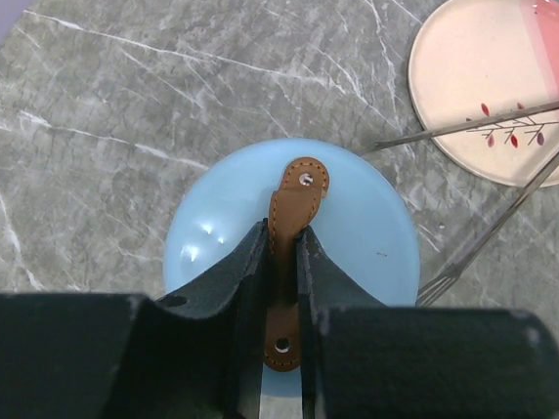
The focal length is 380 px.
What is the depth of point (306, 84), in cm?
36.8
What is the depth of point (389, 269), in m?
0.157
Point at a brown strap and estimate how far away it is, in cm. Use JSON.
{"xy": [294, 206], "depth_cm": 14.1}
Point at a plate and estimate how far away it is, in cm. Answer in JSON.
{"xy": [498, 50], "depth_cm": 37.9}
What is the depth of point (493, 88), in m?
0.369
